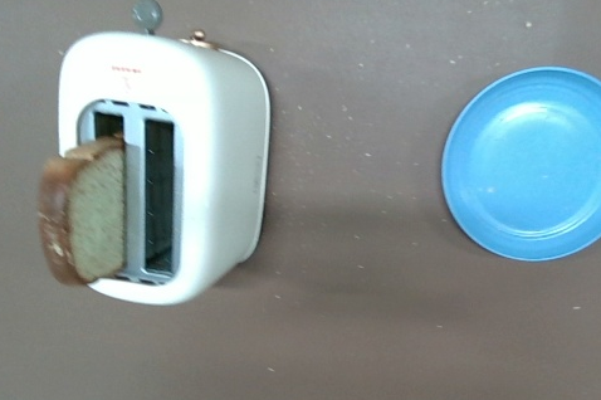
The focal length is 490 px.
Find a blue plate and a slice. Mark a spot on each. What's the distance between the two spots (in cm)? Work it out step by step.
Blue plate: pixel (540, 165), depth ≈ 51.6 cm
Slice: pixel (82, 189), depth ≈ 34.4 cm
Offset in the image plane ≈ 38.8 cm
Depth offset = 51.6 - 34.4 = 17.2 cm
Straight-line distance = √(offset in the image plane² + depth offset²) = √(38.8² + 17.2²) = 42.4 cm
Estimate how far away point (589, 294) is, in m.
0.562
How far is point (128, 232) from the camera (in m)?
0.411
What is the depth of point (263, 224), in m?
0.566
